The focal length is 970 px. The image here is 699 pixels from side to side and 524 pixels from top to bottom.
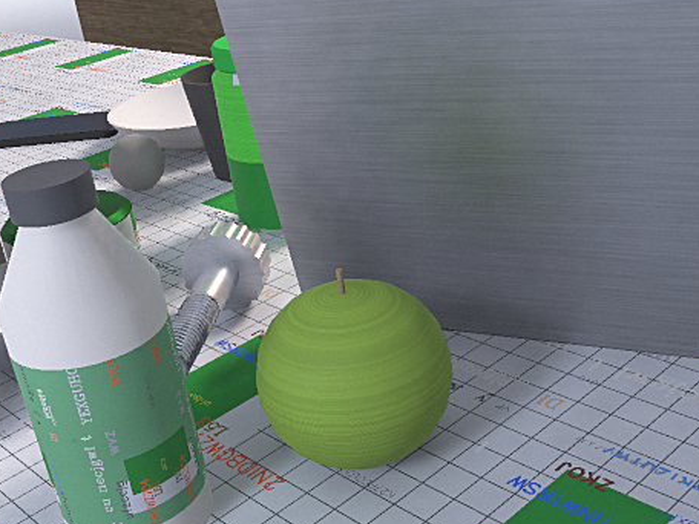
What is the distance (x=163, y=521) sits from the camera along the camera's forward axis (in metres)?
0.359

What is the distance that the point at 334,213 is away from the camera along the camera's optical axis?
47.5 centimetres

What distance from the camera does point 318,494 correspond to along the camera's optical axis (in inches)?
15.24

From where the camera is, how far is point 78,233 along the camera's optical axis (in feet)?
1.063

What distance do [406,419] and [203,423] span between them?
0.120 metres

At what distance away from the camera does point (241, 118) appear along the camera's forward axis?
0.601 meters

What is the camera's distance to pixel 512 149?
16.27 inches

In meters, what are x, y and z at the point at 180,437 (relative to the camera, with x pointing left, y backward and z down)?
(0.063, -0.358, 0.065)

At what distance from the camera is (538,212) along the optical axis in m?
0.427

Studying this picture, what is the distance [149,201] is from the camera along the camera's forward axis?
2.381 ft

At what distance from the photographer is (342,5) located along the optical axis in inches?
15.91

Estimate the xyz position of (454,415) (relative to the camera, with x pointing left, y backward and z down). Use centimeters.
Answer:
(-4.6, -42.5, 6.7)

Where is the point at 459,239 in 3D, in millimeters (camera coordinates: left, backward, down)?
(-51, -454, -10)
